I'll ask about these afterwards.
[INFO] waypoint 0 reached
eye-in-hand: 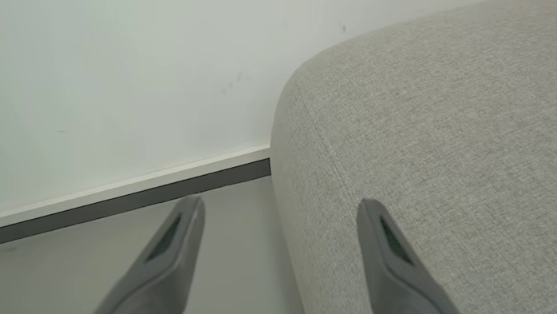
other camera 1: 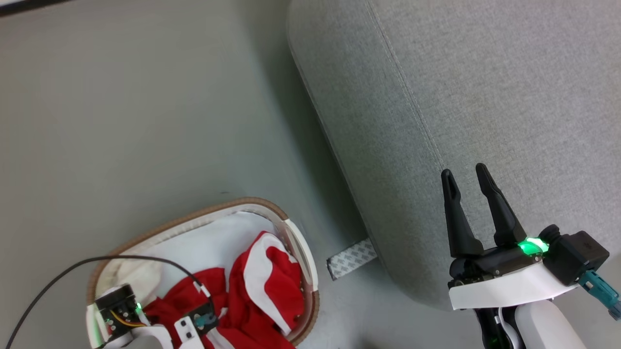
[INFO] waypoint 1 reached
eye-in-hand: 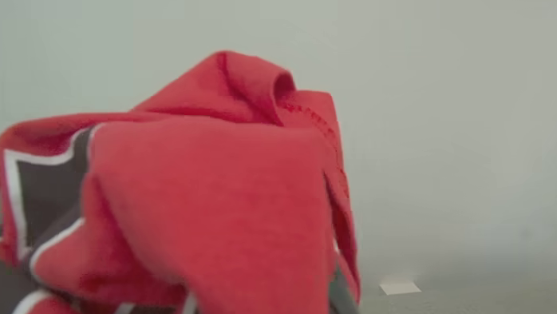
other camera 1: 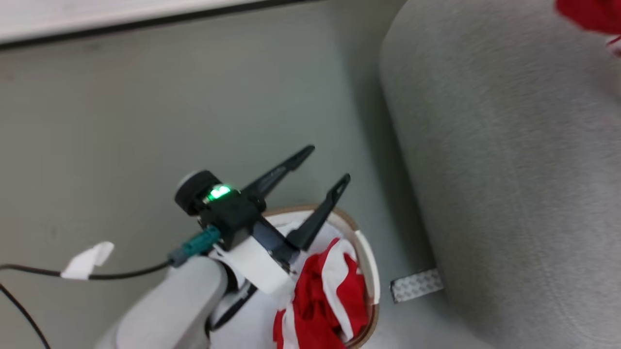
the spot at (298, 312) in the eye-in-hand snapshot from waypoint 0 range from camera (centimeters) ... 53.8
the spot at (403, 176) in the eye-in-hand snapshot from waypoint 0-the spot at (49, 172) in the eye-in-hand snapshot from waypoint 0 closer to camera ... spot at (403, 176) in the eye-in-hand snapshot from waypoint 0
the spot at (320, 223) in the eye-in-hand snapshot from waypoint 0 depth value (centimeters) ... 26.3
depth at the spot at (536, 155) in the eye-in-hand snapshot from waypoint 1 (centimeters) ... 66.1
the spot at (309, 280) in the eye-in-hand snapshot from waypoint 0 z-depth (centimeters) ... 27.3
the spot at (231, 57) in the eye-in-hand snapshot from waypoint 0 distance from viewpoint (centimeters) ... 62.0
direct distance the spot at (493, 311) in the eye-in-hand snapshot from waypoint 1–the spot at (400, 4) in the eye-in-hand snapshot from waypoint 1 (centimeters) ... 37.6
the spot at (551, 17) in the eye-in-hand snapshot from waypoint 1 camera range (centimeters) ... 56.1
